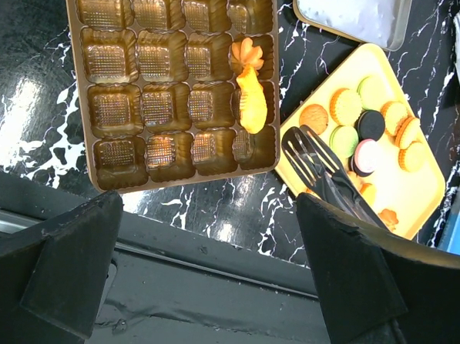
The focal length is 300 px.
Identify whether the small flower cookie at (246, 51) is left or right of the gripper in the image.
right

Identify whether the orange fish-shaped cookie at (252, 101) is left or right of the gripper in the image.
right

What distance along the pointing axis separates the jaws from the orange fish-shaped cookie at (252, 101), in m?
0.139

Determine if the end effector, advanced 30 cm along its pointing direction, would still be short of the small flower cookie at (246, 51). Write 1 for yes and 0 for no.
0

